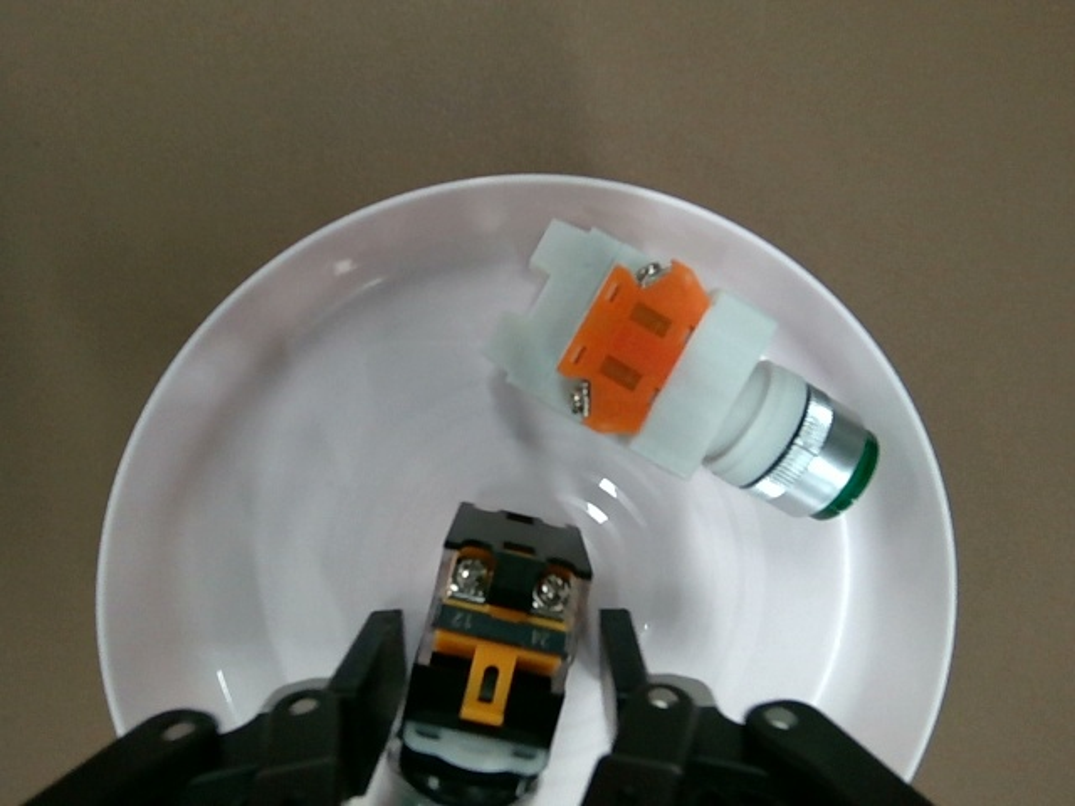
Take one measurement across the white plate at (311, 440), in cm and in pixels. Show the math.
True span ≈ 17.2 cm
Edges: (129, 442), (941, 487)
Span in the image = √((941 − 129)² + (487 − 442)²) = 813 px
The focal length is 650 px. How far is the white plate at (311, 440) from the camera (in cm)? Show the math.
Distance from the camera = focal length × true span ÷ span in the image = 650 × 17.2 ÷ 813 = 13.8 cm
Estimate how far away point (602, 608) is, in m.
0.155
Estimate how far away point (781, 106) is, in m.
0.153
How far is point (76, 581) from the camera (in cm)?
15.1
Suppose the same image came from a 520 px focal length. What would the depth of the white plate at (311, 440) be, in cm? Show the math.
Distance from the camera = focal length × true span ÷ span in the image = 520 × 17.2 ÷ 813 = 11.0 cm
